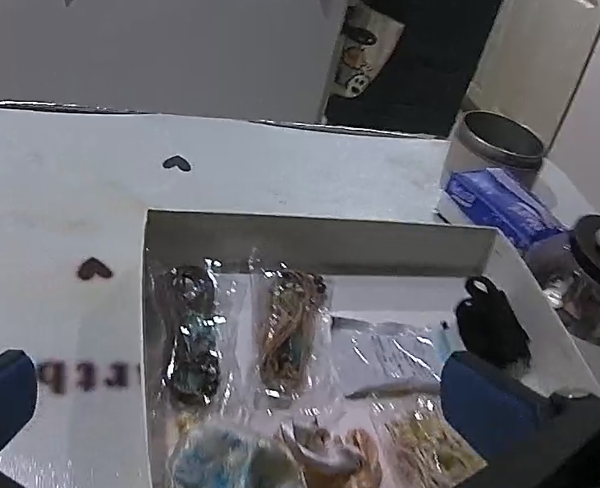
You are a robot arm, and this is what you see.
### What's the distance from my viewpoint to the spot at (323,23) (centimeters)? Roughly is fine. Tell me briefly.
The spot at (323,23) sits 128 centimeters from the camera.

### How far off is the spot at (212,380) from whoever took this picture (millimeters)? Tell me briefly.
From where the picture was taken, the spot at (212,380) is about 392 millimeters away.

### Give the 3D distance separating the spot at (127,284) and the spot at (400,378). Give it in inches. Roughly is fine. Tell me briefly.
As the crow flies, the spot at (127,284) to the spot at (400,378) is 9 inches.

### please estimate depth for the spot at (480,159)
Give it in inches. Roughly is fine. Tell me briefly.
The distance from the camera to the spot at (480,159) is 26 inches.

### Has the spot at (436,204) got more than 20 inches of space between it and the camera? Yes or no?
yes

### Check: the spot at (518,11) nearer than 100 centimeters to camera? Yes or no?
no

